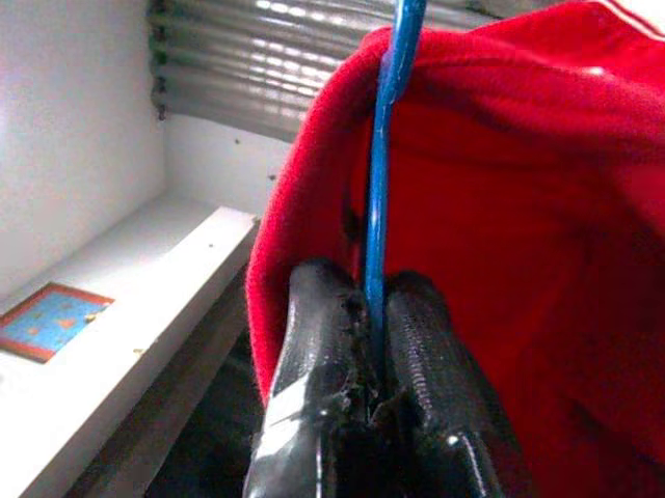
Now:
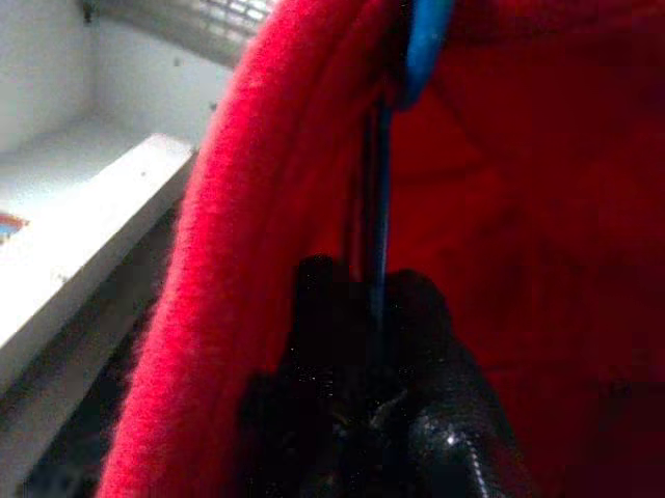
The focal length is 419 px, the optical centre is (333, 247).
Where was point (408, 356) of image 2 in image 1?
on the gripper
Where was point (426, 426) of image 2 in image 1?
on the gripper
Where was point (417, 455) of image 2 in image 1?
on the gripper
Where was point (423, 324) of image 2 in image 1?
on the gripper
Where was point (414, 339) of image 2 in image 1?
on the gripper
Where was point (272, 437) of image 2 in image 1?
on the gripper
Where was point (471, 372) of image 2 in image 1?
on the gripper
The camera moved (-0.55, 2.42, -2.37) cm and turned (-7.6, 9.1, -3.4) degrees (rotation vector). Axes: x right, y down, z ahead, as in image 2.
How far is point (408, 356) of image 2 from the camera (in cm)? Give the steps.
In image 1: it moves with the camera, so can't triangulate
Estimated depth ≈ 6.6 cm
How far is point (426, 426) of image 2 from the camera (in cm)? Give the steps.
In image 1: it moves with the camera, so can't triangulate
Estimated depth ≈ 5.6 cm
